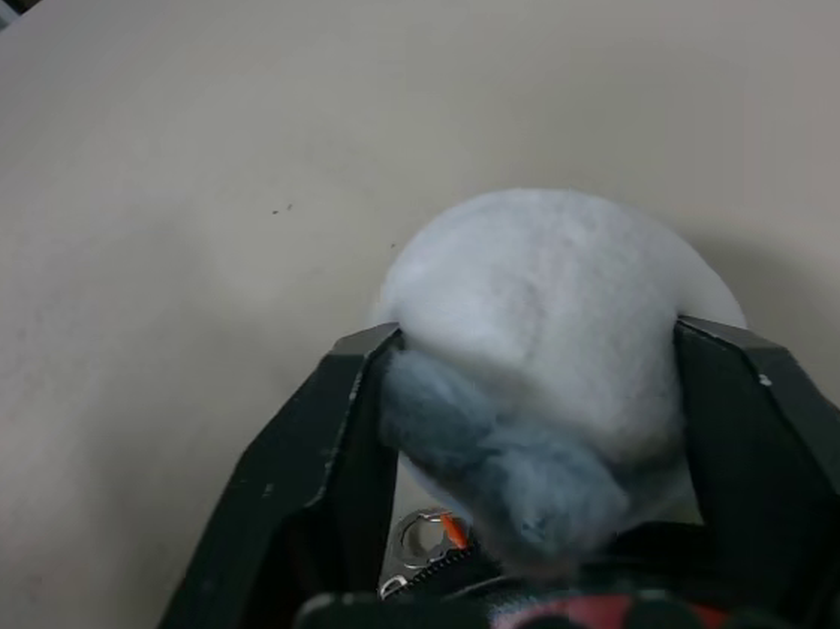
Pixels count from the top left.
please estimate depth for the small pale fluffy ball
Measure in cm. Return JSON.
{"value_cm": 8.7}

need width of the small pale fluffy ball
Measure in cm. Return JSON.
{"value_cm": 5.7}

